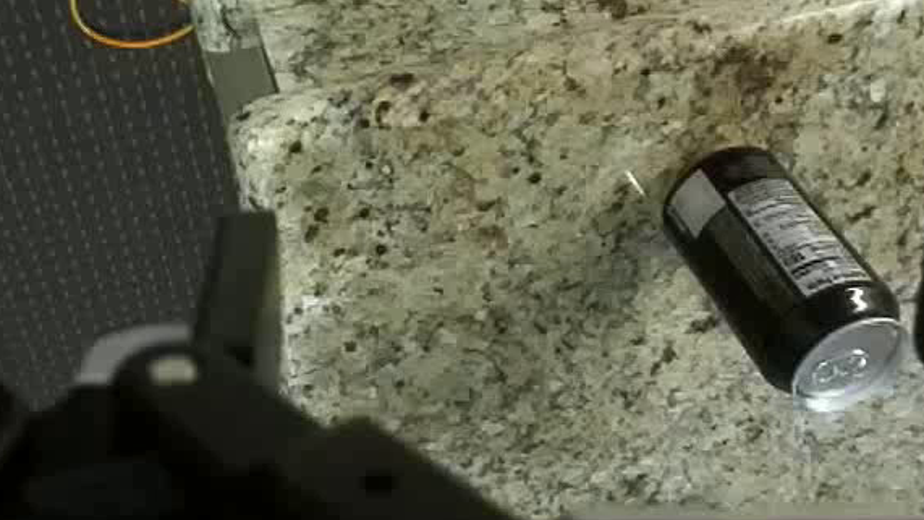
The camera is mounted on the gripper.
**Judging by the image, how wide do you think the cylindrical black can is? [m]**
0.062

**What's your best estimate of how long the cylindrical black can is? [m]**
0.125

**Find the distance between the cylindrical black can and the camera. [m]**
0.495

